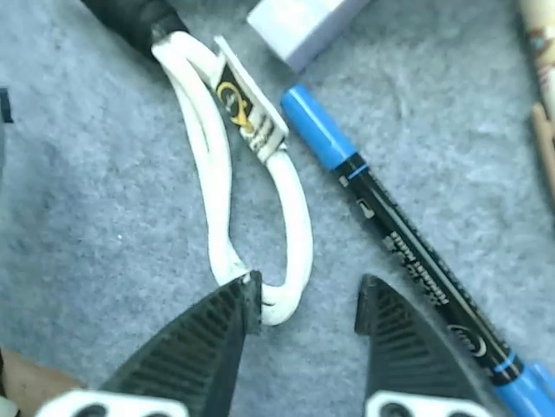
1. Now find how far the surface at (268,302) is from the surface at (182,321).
3.2 centimeters.
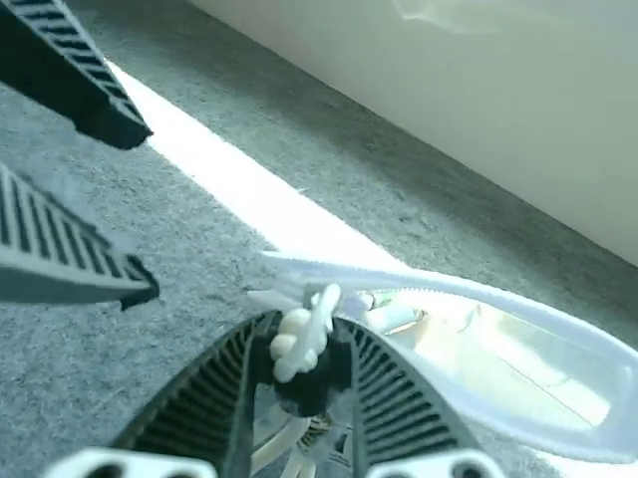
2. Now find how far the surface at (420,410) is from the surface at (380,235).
29.2 centimeters.
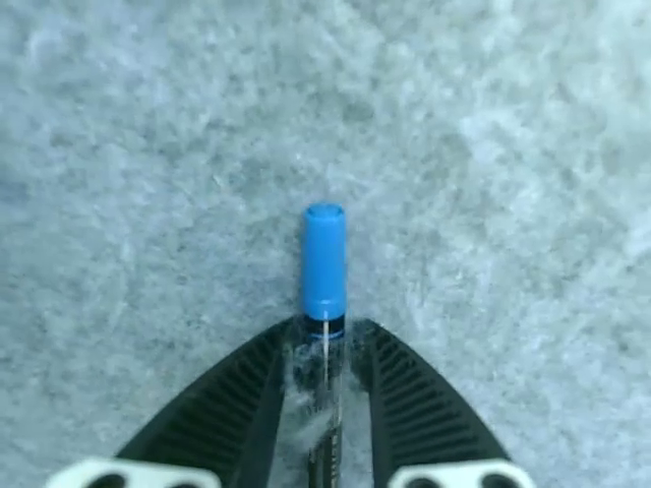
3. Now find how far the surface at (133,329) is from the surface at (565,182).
11.0 centimeters.
